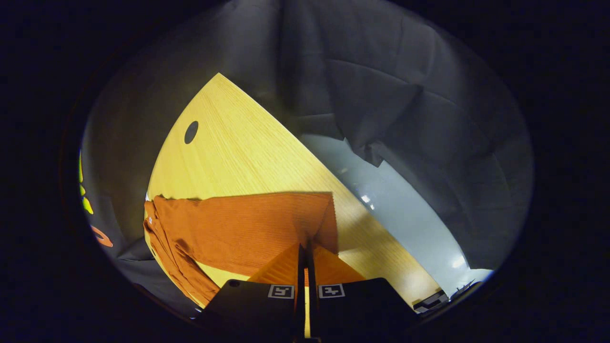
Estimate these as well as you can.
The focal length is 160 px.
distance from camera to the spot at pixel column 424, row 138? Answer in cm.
~39.6 cm.
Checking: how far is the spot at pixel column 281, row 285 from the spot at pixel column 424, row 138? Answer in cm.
~57.7 cm.
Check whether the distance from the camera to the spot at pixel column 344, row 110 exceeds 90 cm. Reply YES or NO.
NO.
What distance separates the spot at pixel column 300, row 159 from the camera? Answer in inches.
~6.5 in.
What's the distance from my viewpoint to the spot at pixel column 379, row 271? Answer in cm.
~12.3 cm.
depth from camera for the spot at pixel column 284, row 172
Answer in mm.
~170 mm.
